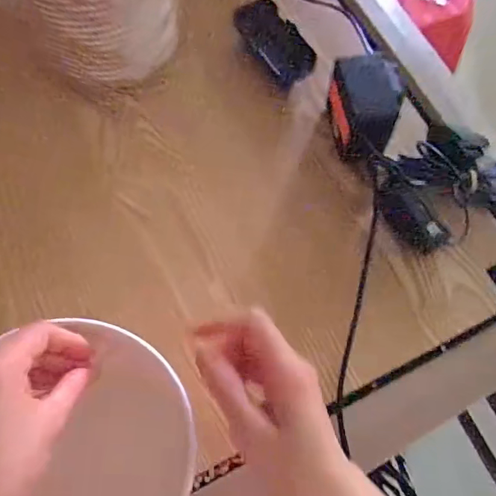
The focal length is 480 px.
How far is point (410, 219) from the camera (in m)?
0.461
